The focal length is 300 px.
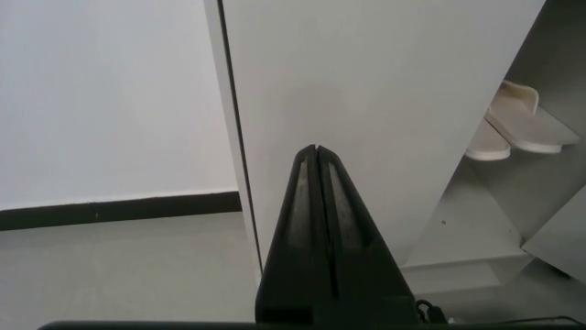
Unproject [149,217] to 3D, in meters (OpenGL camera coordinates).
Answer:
(-0.370, -0.127, -0.778)

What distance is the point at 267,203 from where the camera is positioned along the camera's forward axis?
0.335 metres

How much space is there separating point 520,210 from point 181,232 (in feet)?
2.477

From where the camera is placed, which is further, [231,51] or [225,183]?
[225,183]

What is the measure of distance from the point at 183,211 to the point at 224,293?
0.794 ft

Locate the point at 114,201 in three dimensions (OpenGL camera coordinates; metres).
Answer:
(-0.435, -0.079, -0.733)

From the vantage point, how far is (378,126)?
288 mm

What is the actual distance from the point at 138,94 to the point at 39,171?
1.056ft

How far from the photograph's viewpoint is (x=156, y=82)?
54.0 centimetres

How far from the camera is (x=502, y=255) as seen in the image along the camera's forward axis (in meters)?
0.566

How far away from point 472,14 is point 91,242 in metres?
0.868

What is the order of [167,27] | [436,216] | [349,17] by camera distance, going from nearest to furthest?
[349,17]
[167,27]
[436,216]

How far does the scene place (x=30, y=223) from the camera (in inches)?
29.50

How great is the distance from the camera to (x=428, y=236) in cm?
59.5

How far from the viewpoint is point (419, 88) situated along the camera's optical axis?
264 millimetres

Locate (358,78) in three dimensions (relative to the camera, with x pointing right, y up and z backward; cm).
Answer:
(5.5, 7.5, -24.7)

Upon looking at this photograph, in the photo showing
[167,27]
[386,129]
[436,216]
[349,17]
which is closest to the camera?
[349,17]

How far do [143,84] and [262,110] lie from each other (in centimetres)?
39.3

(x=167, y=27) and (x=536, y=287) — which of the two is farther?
(x=536, y=287)

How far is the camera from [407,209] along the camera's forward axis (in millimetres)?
398

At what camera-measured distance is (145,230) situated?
2.489 feet

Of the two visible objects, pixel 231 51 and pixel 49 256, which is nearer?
pixel 231 51

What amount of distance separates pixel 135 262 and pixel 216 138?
0.359m
